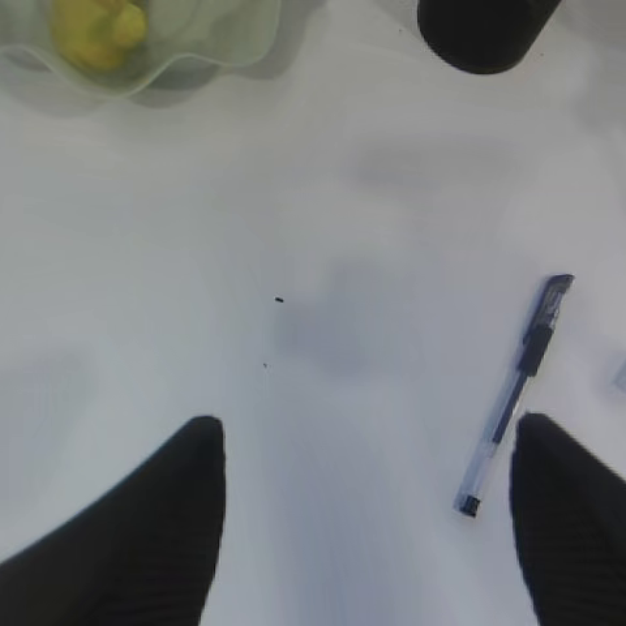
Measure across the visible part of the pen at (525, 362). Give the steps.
Actual span ≈ 14.7 cm
Edges: (463, 514), (562, 274)
Span in pixels = sqrt((562 - 463)^2 + (514 - 274)^2) = 260 px
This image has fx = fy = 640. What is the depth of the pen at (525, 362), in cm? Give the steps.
Distance = focal length * actual span / span in pixels = 640 * 14.7 / 260 = 36.2 cm
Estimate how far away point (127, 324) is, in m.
0.320
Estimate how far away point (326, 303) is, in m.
0.345
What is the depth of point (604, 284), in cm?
38.4
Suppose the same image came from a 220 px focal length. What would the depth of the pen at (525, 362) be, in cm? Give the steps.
Distance = focal length * actual span / span in pixels = 220 * 14.7 / 260 = 12.4 cm
